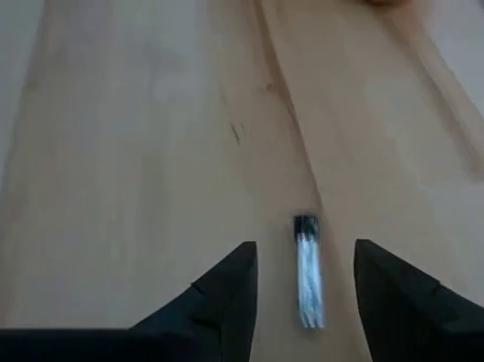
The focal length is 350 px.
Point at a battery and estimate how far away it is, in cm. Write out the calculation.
Location: (308, 282)
Endpoints: (305, 214), (312, 328)
Span in pixels = √((312 - 305)² + (328 - 214)²) = 114 px
Real span ≈ 4.2 cm
Depth = focal length · real span / span in pixels = 350 · 4.2 / 114 = 12.9 cm
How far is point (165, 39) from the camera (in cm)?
20.0
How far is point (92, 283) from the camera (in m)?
0.133
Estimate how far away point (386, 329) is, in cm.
8.0
